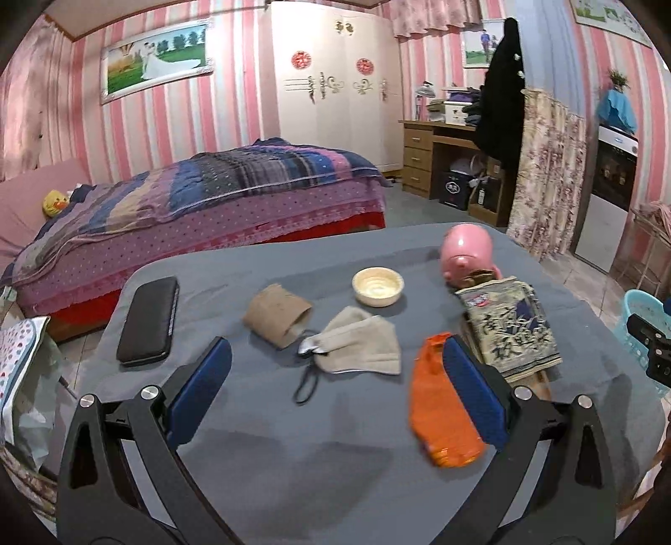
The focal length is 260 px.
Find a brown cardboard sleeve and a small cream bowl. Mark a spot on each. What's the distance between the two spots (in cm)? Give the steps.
Brown cardboard sleeve: pixel (278, 308), depth ≈ 25.5 cm
Small cream bowl: pixel (378, 286), depth ≈ 32.3 cm
Gap in the image plane ≈ 11.2 cm
Depth gap = 32.3 - 25.5 = 6.8 cm
Distance = √(gap in the image plane² + depth gap²) = √(11.2² + 6.8²) = 13.1 cm
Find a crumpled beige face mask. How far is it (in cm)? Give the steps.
Pixel: (360, 345)
Opposite edges: (304, 339), (398, 341)
Span in pixels = √((398 - 304)² + (341 - 339)²) = 94 px
Real span ≈ 9.1 cm
Distance from the camera = focal length · real span / span in pixels = 260 · 9.1 / 94 = 25.2 cm
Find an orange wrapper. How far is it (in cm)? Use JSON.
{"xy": [440, 419], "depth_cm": 17.3}
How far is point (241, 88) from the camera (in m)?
2.257
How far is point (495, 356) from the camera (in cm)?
20.0
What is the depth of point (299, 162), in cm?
112.4
